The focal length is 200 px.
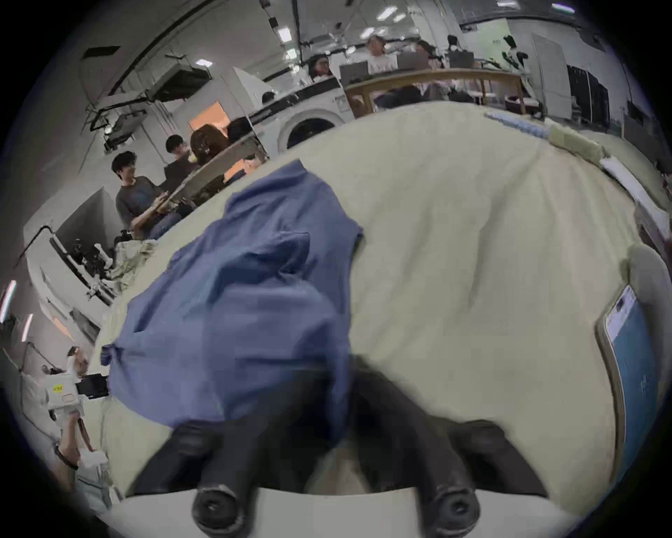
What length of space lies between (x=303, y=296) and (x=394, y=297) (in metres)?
0.059

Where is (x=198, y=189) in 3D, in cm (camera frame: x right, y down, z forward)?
(-107.7, -62.7, 123.4)

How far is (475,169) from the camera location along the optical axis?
168 mm

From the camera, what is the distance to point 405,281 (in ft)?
0.414

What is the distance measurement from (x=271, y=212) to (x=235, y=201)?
82mm

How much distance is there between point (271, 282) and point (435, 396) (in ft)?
0.429

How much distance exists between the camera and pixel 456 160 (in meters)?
0.191

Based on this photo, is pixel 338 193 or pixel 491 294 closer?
pixel 491 294

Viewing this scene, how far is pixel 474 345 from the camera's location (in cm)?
8.4

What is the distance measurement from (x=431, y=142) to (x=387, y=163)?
0.092 metres

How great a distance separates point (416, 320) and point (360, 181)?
0.625 feet

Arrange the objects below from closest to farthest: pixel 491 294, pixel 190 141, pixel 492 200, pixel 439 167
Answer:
pixel 491 294
pixel 492 200
pixel 439 167
pixel 190 141

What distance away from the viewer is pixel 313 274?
14.4 cm

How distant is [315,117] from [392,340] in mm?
1301

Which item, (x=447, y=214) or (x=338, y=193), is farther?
(x=338, y=193)

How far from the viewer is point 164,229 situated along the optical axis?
3.835 feet

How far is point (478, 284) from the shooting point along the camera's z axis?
102 mm

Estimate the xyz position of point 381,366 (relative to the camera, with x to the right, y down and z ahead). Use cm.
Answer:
(2.5, 5.4, 9.9)

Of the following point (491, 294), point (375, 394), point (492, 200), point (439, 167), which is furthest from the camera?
point (439, 167)

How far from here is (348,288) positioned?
13.7 cm

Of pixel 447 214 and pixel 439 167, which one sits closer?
pixel 447 214

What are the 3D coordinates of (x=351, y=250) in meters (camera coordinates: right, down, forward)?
(0.012, -0.014, 0.149)

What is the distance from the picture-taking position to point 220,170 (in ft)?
3.764
